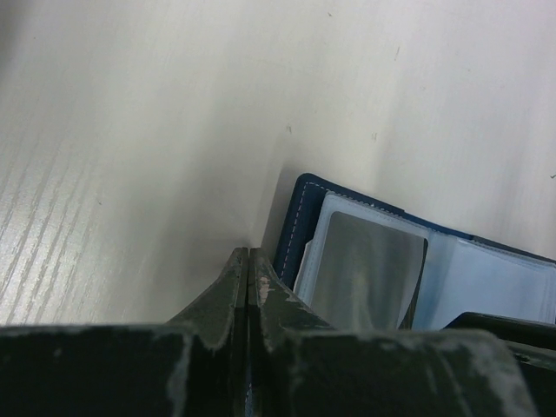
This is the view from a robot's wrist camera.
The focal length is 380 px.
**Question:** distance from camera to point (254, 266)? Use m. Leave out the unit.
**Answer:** 0.121

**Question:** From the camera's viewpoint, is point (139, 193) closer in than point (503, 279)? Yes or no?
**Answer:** Yes.

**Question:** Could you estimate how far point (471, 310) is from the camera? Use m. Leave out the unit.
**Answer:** 0.181

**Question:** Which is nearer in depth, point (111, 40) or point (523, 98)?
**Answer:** point (111, 40)

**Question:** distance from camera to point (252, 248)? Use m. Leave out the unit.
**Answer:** 0.144

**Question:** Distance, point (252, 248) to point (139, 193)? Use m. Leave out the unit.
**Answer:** 0.047

